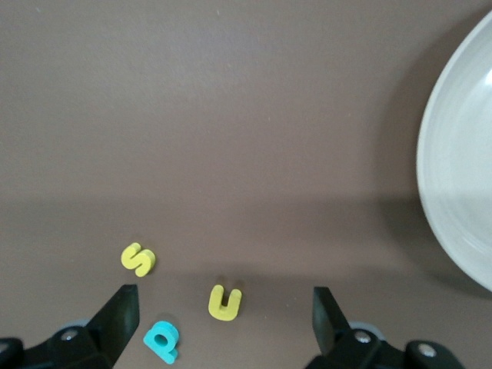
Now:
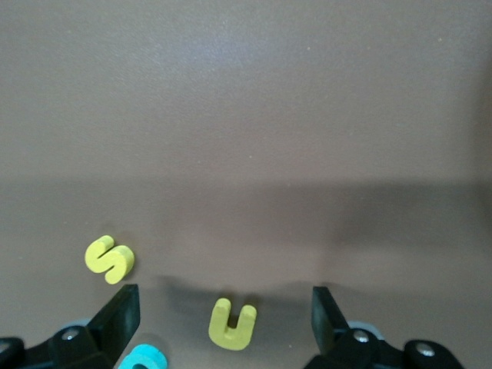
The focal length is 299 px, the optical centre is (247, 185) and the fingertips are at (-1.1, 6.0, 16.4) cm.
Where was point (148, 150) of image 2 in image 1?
[165, 183]
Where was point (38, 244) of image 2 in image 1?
[86, 250]
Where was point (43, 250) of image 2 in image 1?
[89, 254]
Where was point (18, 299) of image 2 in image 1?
[70, 291]
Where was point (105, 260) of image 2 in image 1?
[135, 260]
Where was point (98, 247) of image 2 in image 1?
[130, 251]
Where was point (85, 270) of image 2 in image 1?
[121, 267]
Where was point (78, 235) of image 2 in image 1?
[115, 243]
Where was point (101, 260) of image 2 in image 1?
[133, 260]
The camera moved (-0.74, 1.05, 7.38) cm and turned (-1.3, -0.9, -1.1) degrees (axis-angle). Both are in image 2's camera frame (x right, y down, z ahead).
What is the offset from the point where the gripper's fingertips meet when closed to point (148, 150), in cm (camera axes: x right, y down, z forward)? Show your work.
Match in image 1: (165, 183)
Lens distortion: small
Without the rotation = (165, 183) rotated by (1.3, 0.9, 1.1) degrees = (170, 175)
Disparity in y = 175 − 150 = 25 px
Pixels from centre = 175 − 185 = -10 px
Depth = (focal length × move down − pixels from centre × move ahead) / disparity = (299 × 1.05 − (-10) × 7.38) / 25 = (313.95 − (-73.8)) / 25 = 387.75 / 25 = 15.5 cm
Right of the camera = (x − centre x) × depth / focal length = (148 − 247) × 15.5 / 299 = -5.1 cm
Down from the camera = (y − centre y) × depth / focal length = (150 − 185) × 15.5 / 299 = -1.8 cm
From the fingertips = (right, down, depth) − fingertips = (-5.1, -1.8, 15.5) − (-1.1, 6.0, 16.4) = (-4.0, -7.8, -0.9) cm
Between the fingers? no
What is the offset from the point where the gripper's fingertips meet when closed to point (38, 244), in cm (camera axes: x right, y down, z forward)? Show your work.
Match in image 1: (86, 250)
Lens distortion: small
Without the rotation = (86, 250) rotated by (1.3, 0.9, 1.1) degrees = (92, 239)
Disparity in x = 92 − 38 = 54 px
Pixels from centre = 92 − 247 = -155 px
Depth = (focal length × move right − pixels from centre × move ahead) / disparity = (299 × (-0.74) − (-155) × 7.38) / 54 = (-221.26 − (-1143.9)) / 54 = 922.64 / 54 = 17.1 cm
Right of the camera ≈ -12.2 cm
Down from the camera ≈ 3.4 cm
From the fingertips = (right, down, depth) − fingertips = (-12.2, 3.4, 17.1) − (-1.1, 6.0, 16.4) = (-11.1, -2.6, 0.7) cm
Between the fingers? no
